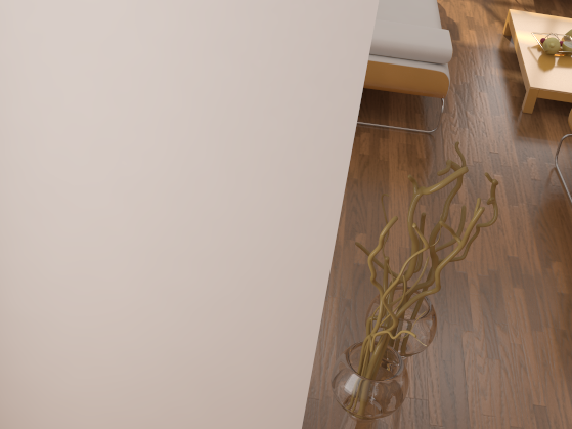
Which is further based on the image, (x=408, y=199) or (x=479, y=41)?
(x=479, y=41)

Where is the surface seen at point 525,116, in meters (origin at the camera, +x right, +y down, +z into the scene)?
(1.23, -0.51, 4.62)

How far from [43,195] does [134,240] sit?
0.74 feet

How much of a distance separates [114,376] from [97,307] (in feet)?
0.77

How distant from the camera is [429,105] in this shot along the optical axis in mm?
4585

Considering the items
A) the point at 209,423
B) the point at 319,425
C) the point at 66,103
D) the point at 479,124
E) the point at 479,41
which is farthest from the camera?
the point at 479,41

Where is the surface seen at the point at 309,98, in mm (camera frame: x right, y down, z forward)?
(48, -236, 1842)

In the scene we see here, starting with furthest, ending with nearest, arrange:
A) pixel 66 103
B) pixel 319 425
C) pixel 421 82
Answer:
pixel 421 82 → pixel 319 425 → pixel 66 103

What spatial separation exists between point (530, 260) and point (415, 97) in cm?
132

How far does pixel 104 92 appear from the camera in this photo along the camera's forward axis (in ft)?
6.17

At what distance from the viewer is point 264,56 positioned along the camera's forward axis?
5.90 feet

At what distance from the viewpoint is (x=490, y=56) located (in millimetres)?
5146

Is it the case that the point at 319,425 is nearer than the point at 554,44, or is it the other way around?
the point at 319,425

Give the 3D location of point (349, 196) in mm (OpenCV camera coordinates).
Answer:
(271, -79, 3857)

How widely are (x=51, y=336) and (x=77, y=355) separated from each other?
8 centimetres

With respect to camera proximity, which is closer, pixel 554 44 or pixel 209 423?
pixel 209 423

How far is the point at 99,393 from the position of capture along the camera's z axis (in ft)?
7.92

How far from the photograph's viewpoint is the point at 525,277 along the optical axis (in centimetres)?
354

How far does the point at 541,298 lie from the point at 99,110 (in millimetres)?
2130

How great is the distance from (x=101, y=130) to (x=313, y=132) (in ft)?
1.47

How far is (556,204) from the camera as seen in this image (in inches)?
157

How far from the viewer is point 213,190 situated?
2.00 meters

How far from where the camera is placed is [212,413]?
7.93 ft
